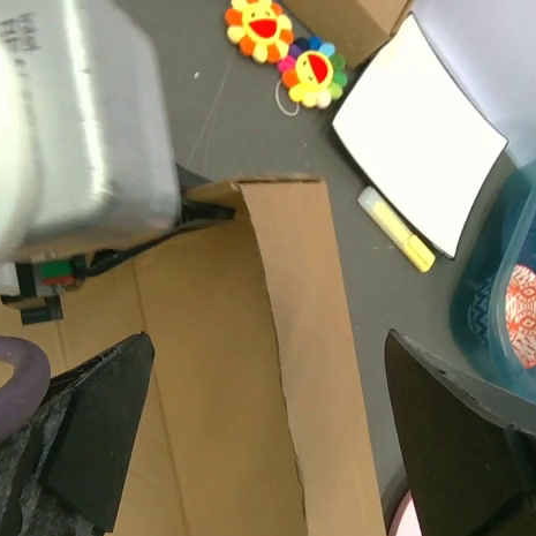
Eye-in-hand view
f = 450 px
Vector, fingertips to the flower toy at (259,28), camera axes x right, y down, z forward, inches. (-0.6, -10.1, 10.6)
